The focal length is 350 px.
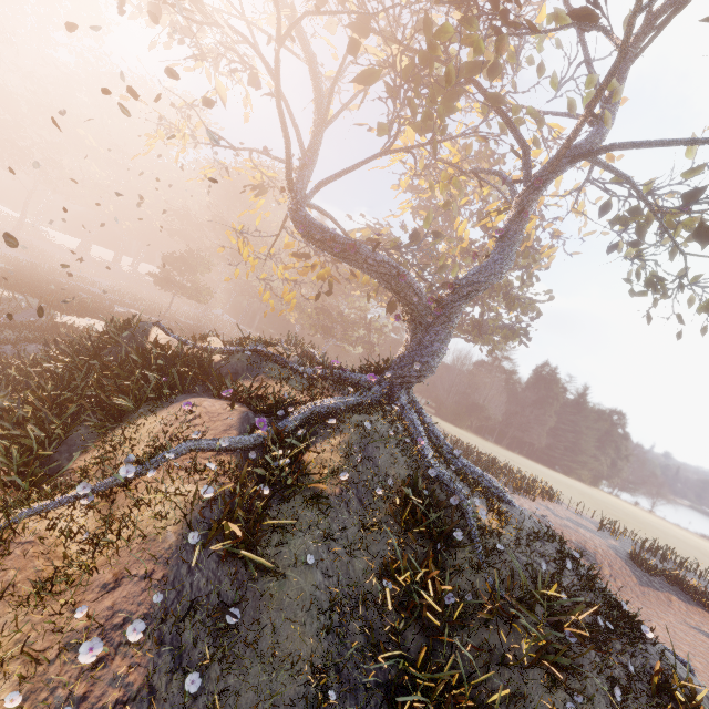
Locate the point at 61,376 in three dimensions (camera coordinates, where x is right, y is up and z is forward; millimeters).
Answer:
(-9079, -669, 10984)

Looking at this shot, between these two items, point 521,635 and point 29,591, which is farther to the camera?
point 521,635

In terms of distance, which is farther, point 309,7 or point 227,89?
point 227,89

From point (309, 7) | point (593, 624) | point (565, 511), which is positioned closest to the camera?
point (593, 624)

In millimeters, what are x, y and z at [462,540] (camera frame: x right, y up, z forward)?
(2516, -4322, 8258)

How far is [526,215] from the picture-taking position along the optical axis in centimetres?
1347

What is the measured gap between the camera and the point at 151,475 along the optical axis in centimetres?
714

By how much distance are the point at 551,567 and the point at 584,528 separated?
20555 millimetres

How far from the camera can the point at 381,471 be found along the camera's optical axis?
10.1 meters

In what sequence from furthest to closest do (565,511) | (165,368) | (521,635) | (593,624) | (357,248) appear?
(565,511), (357,248), (165,368), (593,624), (521,635)

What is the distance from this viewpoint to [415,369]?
44.5 feet

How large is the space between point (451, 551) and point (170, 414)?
787cm

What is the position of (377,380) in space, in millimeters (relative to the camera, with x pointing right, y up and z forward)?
(910, -1044, 14211)

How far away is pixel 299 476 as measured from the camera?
8.72 m

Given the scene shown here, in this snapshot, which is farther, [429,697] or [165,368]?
[165,368]

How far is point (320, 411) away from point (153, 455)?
4.78 metres

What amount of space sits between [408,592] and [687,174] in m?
21.2

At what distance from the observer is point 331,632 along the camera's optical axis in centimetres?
657

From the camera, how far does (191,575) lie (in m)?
6.17

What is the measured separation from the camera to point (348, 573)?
7531mm

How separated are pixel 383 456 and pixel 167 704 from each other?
6.79m

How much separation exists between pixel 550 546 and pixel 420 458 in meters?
4.18

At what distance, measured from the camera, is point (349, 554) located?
7848 millimetres
